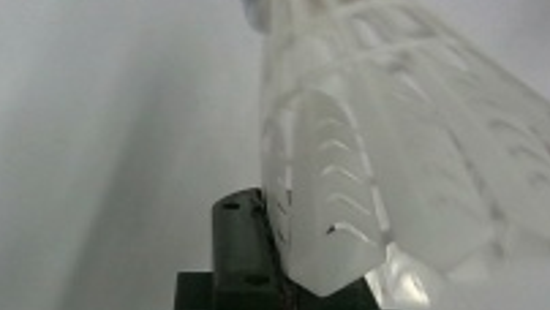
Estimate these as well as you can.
Using depth, how far is point column 227, row 229 from point column 164, row 191?
Answer:
about 0.105 m
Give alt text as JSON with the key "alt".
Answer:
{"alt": "Close-up of a translucent, ribbed object beside a dark gripper part against a pale grey background"}
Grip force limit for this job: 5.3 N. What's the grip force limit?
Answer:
5.3 N
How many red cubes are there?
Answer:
There are no red cubes in view.
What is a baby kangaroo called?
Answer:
A joey
Which object, point column 118, row 224 or the shuttlecock located at column 393, row 153, has more distance to the camera?
Answer:
point column 118, row 224
What distance separates point column 121, row 123 from the shuttlecock located at column 393, row 153?
Answer:
about 0.135 m
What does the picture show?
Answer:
A pale, see-through object with ridged, scalloped panels, probably a plastic shuttlecock, sits against a dark gripper part in front of a plain grey background.
